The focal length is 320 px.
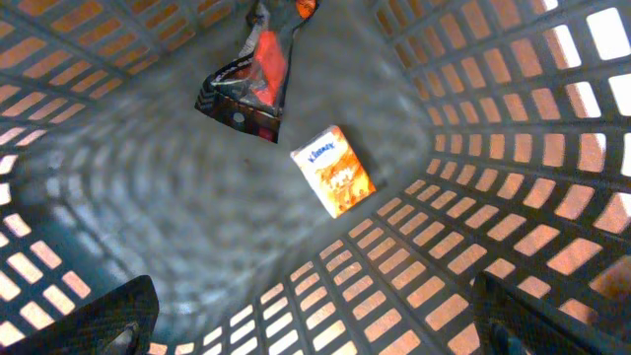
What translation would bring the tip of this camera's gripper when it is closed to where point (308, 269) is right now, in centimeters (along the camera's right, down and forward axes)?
(-0.7, 5.5, 21.4)

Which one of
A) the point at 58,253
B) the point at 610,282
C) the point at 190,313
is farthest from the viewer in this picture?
the point at 190,313

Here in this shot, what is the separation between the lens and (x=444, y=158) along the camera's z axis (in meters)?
0.31

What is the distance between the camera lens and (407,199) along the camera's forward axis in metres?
0.31

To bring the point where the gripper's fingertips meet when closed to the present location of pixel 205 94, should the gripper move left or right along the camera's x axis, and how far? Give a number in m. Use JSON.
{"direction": "left", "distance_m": 0.092}

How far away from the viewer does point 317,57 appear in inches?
12.08

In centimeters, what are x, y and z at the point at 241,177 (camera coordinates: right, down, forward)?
(-7.3, -0.1, 31.2)

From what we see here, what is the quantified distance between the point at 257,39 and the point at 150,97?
0.11m

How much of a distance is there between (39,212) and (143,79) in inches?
5.81

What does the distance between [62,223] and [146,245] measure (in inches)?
2.85

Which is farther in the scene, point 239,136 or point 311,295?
point 239,136

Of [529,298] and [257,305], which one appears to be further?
[257,305]

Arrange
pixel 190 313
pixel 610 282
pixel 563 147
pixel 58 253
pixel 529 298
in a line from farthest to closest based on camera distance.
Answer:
1. pixel 190 313
2. pixel 58 253
3. pixel 563 147
4. pixel 610 282
5. pixel 529 298

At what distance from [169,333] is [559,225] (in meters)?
0.34

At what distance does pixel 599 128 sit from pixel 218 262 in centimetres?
31.7

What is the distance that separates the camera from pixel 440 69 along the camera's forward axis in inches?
10.58

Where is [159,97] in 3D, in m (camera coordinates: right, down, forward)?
(-0.140, -0.072, 0.284)

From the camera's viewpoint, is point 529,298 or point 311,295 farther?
point 311,295

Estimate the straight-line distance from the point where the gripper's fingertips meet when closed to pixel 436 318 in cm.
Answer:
13.1

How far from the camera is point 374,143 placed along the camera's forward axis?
33.3cm

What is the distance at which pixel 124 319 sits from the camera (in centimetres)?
7.9

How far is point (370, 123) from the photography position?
329mm

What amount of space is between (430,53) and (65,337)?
0.28m

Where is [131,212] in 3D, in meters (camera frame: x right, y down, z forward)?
(-0.172, 0.032, 0.296)

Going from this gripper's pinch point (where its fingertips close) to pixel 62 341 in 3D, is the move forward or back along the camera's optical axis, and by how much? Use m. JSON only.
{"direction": "back", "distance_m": 0.034}

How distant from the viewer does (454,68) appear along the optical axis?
25.4 centimetres

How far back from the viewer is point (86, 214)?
0.29m
